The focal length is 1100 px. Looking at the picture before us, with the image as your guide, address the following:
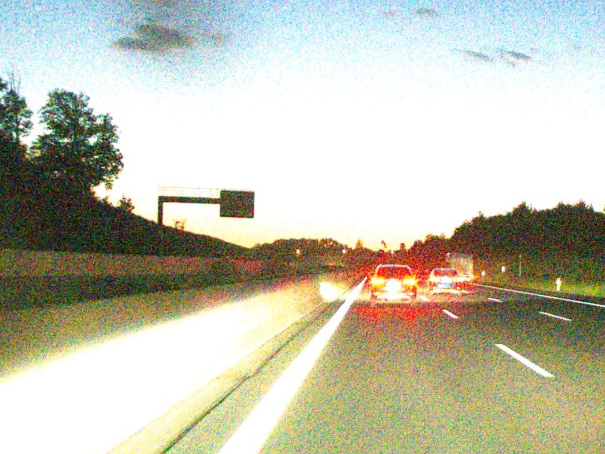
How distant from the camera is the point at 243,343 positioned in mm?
18958

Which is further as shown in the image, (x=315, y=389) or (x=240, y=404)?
(x=315, y=389)

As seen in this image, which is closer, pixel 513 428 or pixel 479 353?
pixel 513 428

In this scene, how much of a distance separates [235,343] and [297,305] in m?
15.0

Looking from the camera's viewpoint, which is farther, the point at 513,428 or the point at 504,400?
the point at 504,400

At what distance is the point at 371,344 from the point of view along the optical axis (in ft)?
71.7

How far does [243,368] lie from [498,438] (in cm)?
754

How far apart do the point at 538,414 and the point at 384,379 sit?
3838 mm

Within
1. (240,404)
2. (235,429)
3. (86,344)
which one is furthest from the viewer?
(240,404)

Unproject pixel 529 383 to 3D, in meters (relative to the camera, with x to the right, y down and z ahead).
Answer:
(3.03, 2.00, 14.39)

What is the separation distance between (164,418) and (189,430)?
1.00 m

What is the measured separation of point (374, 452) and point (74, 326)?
2.65m

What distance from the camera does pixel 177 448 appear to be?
930 centimetres

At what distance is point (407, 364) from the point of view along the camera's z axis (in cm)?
1720

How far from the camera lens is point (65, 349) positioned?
876cm

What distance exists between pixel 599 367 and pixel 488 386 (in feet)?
11.3

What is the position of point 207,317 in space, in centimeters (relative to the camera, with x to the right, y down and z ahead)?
(-136, 125, 1590)

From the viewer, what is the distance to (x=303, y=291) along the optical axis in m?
37.1

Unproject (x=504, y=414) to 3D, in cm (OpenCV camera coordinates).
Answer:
(215, 190, 1148)

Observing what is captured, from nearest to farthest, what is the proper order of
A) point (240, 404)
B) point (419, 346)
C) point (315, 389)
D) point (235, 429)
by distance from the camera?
point (235, 429)
point (240, 404)
point (315, 389)
point (419, 346)

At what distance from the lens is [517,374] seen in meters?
15.5

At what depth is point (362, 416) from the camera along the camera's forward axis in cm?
1139

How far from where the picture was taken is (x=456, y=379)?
49.2 ft
